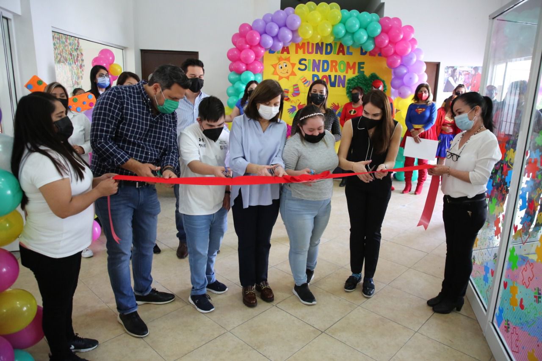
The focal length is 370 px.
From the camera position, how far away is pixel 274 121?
244cm

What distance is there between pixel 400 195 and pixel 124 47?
5498mm

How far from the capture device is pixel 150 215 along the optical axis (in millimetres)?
2363

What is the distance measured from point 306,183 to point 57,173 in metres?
1.43

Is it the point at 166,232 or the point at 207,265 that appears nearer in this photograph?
the point at 207,265

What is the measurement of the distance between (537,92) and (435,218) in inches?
118

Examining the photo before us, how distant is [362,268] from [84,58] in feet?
16.3

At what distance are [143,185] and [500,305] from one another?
89.7 inches

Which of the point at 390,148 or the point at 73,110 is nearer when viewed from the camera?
the point at 390,148

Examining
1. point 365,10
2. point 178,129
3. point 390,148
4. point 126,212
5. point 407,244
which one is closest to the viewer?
point 126,212

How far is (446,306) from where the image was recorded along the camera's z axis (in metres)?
2.61

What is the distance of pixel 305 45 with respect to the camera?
261 inches

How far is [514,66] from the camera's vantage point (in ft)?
7.98

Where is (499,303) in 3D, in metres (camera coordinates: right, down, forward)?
(1.39, 0.75, 2.24)

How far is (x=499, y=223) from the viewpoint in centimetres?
252

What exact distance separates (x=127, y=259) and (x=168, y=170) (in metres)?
0.60

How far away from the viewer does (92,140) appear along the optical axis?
2027mm

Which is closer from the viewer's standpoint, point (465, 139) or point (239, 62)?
point (465, 139)

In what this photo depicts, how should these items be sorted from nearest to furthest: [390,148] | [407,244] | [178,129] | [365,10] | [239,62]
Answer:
[390,148], [178,129], [407,244], [239,62], [365,10]

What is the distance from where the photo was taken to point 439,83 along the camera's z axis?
23.2ft

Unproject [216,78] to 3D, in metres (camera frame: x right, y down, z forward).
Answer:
(-1.05, -1.96, 7.01)

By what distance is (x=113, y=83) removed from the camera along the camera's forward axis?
20.1 feet

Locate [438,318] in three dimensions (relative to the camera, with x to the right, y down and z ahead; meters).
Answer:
(1.18, 0.96, 2.56)
